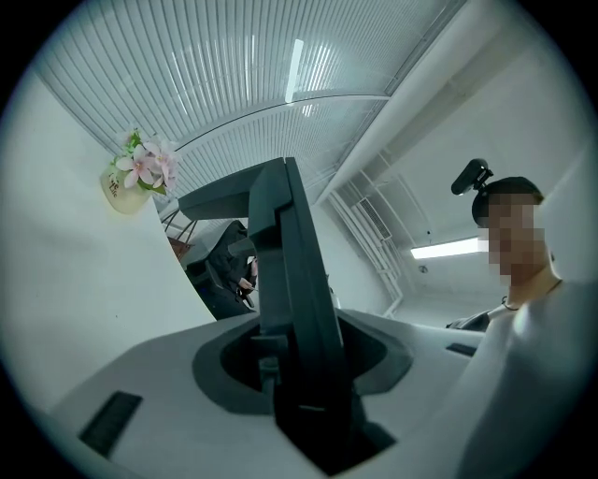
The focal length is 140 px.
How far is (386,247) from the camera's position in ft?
8.22

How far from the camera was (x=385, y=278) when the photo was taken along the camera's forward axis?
8.543 ft

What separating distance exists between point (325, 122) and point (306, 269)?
98.2cm

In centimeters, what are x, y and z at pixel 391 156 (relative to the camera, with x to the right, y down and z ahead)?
(149.0, -133.2, 183.1)

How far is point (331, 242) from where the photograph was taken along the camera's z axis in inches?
106.69

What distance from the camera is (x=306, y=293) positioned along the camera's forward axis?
0.07 metres

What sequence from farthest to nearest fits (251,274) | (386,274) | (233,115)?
(386,274) → (251,274) → (233,115)

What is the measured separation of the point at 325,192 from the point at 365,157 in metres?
0.85

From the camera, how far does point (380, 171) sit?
2085mm

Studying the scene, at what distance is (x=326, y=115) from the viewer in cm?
65.5

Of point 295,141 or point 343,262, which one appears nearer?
point 295,141

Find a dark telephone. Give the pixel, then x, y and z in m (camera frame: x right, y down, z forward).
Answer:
[291, 272], at (-0.004, 0.019, 0.080)

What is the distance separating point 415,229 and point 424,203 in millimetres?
528

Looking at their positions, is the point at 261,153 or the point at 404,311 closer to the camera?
the point at 261,153

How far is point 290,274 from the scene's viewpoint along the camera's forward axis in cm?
8.0

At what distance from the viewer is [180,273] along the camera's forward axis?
30.4 centimetres

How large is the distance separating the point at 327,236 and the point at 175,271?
258.1 cm

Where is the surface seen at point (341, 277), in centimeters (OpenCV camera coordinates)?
(83.3, 73.9, 265.0)
